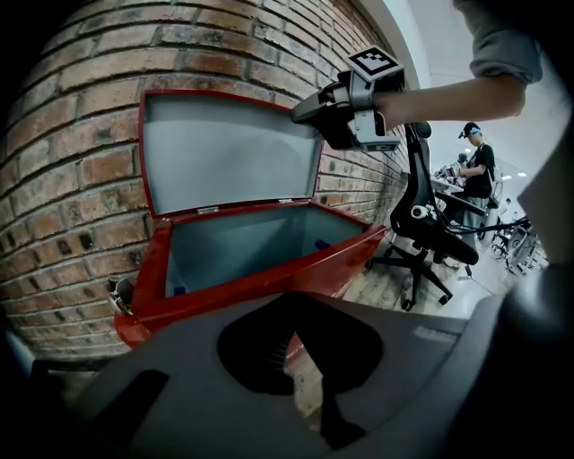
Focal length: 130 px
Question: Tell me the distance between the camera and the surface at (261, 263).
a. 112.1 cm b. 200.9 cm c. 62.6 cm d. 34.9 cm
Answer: d

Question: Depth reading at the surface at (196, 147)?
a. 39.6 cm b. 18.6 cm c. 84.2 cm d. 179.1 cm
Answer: b

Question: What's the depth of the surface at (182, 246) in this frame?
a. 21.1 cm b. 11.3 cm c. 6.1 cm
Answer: a

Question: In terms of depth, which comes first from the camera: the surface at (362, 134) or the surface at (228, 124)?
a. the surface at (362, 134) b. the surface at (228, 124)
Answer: a

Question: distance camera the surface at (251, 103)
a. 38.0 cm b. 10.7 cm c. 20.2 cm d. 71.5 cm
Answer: c

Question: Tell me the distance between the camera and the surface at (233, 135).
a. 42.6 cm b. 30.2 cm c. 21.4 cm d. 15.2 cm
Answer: c

